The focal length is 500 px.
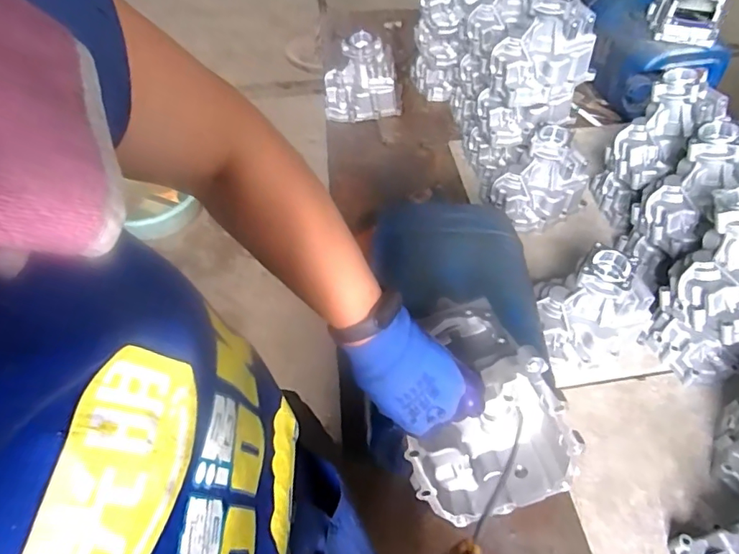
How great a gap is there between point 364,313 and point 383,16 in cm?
192.7

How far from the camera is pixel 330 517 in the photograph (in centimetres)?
32.7

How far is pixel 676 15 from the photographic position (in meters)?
1.318

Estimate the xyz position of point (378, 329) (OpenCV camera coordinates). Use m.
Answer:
(0.008, 0.044, 0.417)

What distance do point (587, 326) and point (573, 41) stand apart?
2.134 feet

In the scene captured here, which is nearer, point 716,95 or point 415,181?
point 716,95

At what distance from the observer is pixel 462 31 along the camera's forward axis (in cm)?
129.7

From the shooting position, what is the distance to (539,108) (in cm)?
116.8

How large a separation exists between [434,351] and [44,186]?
0.365 meters

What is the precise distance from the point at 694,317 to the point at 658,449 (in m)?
0.244

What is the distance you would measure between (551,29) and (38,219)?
1.176 m

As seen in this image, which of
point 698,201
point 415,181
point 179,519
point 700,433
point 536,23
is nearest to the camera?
point 179,519

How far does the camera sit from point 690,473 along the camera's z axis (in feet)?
2.642

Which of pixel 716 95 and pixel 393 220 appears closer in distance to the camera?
pixel 393 220

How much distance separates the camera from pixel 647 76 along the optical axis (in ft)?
4.463

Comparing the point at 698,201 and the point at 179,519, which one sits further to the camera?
the point at 698,201

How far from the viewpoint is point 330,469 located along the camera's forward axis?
1.158 feet

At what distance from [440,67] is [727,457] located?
124.8cm

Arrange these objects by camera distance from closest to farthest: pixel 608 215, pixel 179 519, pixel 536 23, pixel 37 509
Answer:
pixel 37 509
pixel 179 519
pixel 536 23
pixel 608 215

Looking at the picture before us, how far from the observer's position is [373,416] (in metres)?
0.729

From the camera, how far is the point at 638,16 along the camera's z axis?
1495 millimetres

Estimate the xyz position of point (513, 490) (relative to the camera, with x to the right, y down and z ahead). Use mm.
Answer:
(180, 265, 605)

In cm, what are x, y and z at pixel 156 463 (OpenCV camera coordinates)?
(-7.2, 6.4, 17.4)
